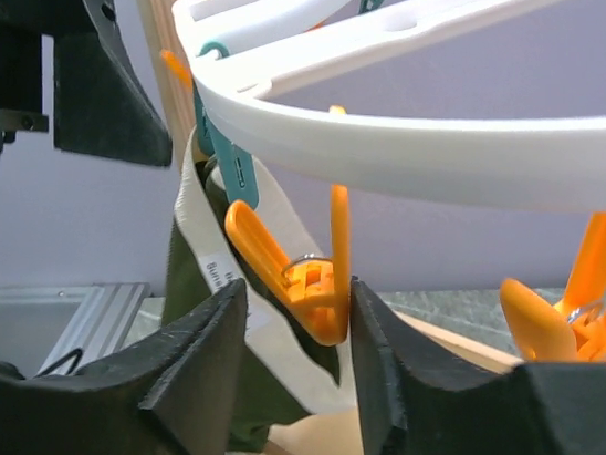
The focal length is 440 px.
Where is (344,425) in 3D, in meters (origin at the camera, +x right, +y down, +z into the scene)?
(0.047, 0.223, 0.483)

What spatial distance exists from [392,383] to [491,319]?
601mm

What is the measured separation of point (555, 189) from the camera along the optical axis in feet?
0.25

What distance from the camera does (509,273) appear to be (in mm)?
654

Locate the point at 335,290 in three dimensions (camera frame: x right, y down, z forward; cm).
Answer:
(1.0, 1.9, 13.1)

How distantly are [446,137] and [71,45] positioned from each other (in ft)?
0.58

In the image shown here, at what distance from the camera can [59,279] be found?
71.5cm

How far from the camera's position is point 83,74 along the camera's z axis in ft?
0.62

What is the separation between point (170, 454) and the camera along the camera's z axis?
2.86 inches

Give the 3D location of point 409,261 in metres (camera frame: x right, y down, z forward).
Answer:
(0.160, 0.051, 0.647)

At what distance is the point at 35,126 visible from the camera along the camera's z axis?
0.21 m

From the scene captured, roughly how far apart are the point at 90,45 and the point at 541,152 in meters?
0.18

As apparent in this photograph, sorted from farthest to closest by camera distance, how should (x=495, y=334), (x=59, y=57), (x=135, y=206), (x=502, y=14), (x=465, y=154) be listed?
(x=135, y=206)
(x=495, y=334)
(x=59, y=57)
(x=502, y=14)
(x=465, y=154)

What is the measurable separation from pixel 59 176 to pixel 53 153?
0.04 metres

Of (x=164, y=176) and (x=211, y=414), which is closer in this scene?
(x=211, y=414)

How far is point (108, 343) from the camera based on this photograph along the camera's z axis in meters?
0.61

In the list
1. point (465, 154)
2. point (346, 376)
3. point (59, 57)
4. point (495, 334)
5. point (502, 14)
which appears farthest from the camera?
point (495, 334)

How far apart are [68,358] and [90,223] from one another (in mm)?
199

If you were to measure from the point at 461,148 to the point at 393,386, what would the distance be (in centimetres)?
4.4

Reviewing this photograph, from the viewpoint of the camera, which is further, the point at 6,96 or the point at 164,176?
the point at 164,176

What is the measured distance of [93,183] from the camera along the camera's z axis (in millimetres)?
606

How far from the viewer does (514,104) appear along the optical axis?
51.6 centimetres
